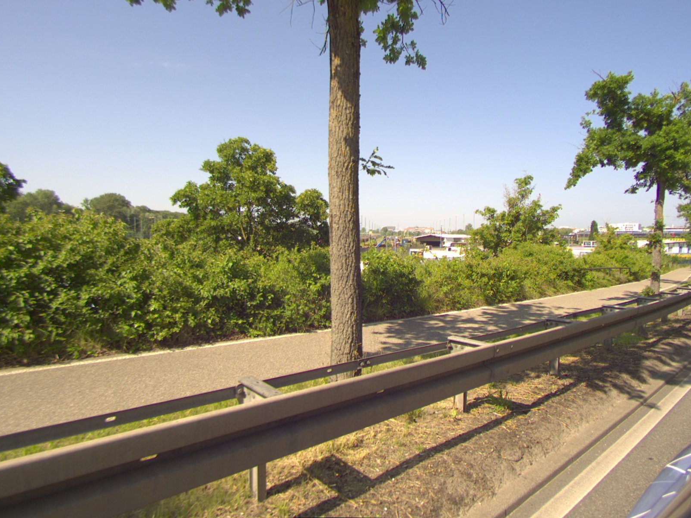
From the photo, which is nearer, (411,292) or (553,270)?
(411,292)

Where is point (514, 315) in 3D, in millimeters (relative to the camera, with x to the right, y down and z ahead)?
(3685, 1194, 9473)

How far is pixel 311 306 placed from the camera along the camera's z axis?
279 inches

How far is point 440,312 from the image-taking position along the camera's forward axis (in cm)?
936

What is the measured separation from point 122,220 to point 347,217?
4.65 meters

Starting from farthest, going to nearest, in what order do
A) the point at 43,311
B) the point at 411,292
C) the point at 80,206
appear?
the point at 411,292 → the point at 80,206 → the point at 43,311

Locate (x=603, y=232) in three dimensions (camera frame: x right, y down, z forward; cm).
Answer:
(2283, -228, 3846)

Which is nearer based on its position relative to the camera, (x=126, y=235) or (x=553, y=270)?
(x=126, y=235)

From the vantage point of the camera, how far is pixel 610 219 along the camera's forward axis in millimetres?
38368

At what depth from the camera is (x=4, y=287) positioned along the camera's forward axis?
15.0 ft

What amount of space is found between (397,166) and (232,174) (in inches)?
391

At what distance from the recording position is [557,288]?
14456mm

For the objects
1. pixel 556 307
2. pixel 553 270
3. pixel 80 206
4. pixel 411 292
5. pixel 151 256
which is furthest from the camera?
pixel 553 270

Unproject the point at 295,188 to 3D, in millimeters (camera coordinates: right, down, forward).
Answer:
(-1808, -2450, 15399)

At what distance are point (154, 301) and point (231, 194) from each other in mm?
8015

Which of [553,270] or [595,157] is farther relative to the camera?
[553,270]

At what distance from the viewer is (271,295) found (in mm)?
6699

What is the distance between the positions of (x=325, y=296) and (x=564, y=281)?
439 inches

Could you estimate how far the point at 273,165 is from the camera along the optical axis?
14.9m

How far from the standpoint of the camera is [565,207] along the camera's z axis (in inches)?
814

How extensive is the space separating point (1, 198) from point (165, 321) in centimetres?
417

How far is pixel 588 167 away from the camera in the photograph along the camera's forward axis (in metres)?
11.6

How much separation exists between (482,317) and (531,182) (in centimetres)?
1348
